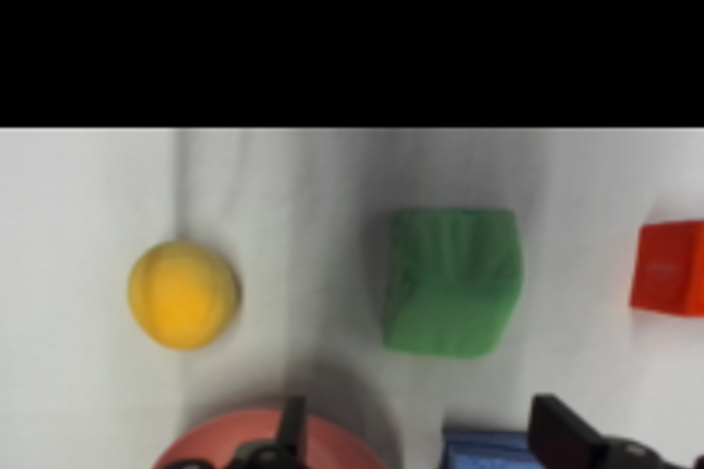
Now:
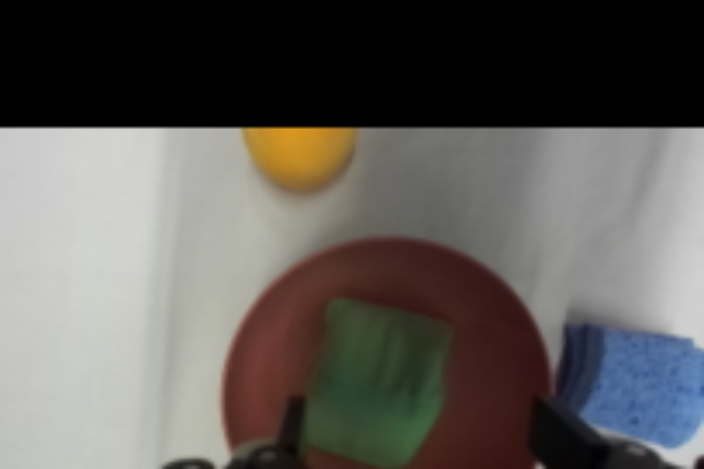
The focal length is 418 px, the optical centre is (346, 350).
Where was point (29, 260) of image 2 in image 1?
out of view
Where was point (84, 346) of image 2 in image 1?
out of view
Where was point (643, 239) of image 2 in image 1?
[505, 354]
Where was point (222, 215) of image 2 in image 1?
[133, 359]
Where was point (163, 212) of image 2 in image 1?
[82, 360]
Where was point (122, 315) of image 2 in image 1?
[60, 446]
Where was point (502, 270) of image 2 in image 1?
[382, 388]
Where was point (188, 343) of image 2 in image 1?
[119, 465]
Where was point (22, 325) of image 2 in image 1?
out of view
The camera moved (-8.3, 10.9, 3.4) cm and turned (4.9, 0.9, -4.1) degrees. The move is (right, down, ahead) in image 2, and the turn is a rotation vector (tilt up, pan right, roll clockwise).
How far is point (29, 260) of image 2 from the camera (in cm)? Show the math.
In image 1: out of view, so can't triangulate
Depth ≈ 27.4 cm
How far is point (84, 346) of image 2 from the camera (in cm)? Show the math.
In image 1: out of view, so can't triangulate
Depth ≈ 28.0 cm
